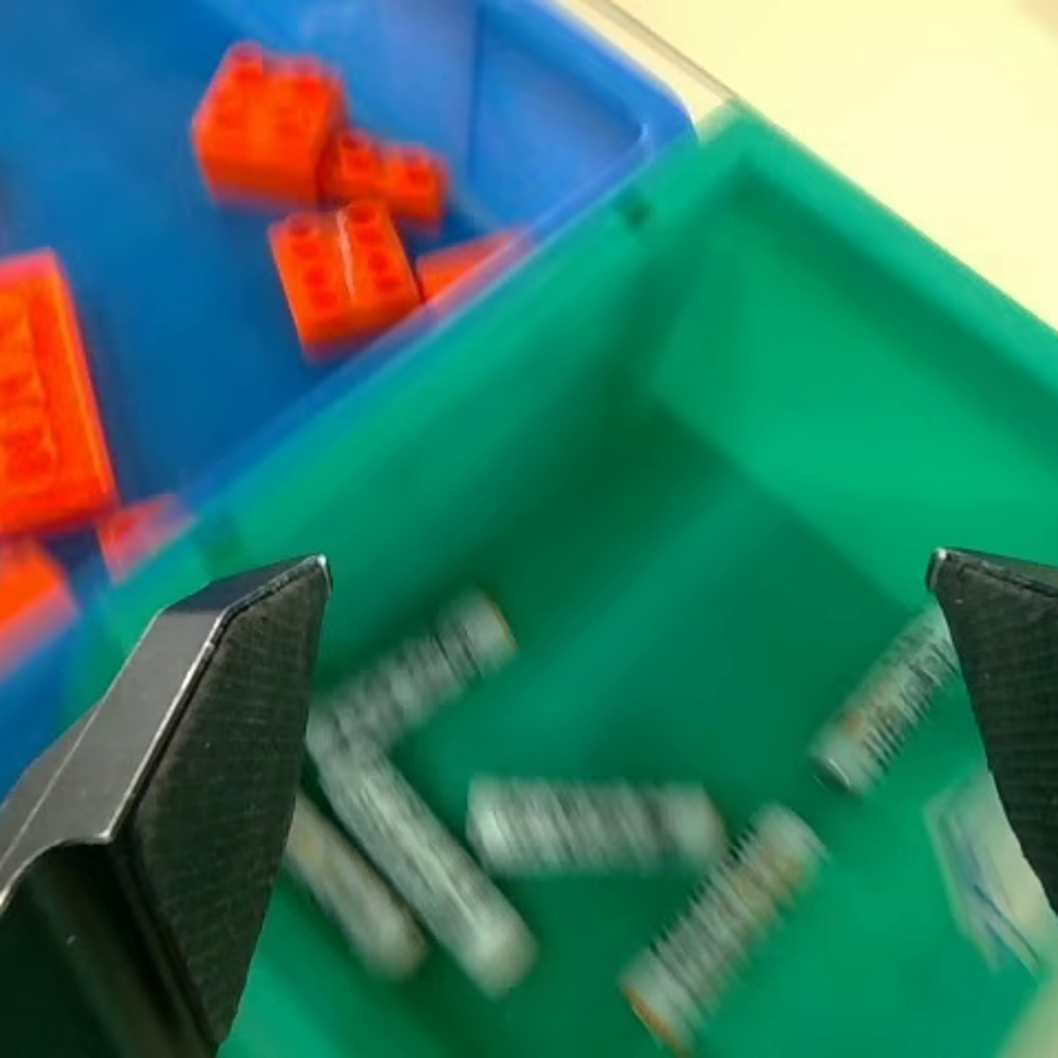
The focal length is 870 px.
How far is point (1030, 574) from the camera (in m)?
0.085
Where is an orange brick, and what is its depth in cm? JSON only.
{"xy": [20, 428], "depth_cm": 20.2}
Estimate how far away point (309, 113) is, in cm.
23.9
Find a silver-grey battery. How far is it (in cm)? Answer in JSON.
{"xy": [428, 869], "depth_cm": 18.0}
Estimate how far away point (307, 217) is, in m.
0.237
